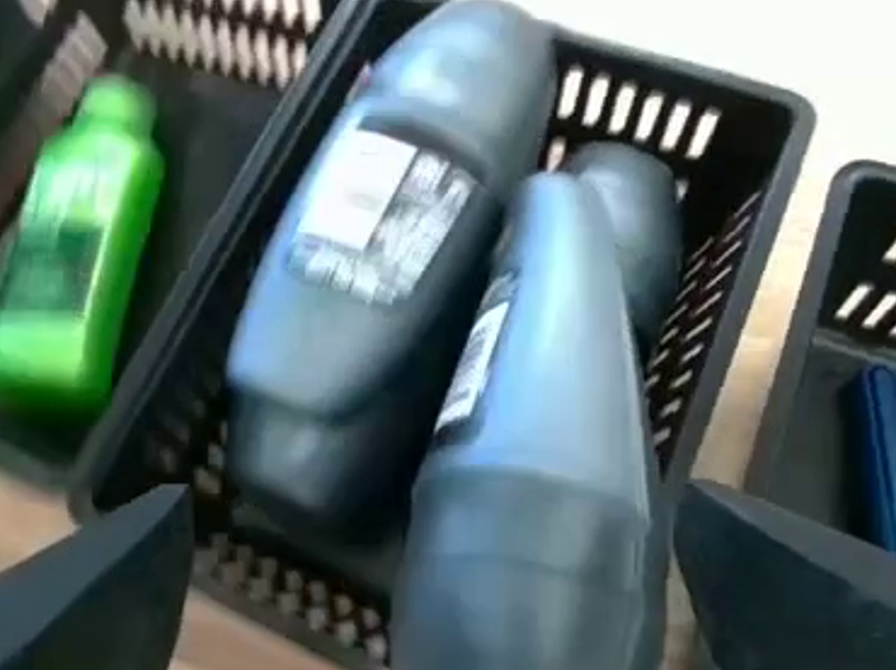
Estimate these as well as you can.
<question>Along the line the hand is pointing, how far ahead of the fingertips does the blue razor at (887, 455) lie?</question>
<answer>approximately 77 mm</answer>
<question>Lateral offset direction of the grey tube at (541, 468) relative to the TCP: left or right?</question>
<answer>right</answer>
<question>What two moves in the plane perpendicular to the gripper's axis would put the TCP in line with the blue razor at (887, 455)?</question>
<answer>right by 113 mm, then down by 24 mm</answer>
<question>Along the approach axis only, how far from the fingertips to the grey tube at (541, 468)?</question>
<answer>approximately 14 mm</answer>
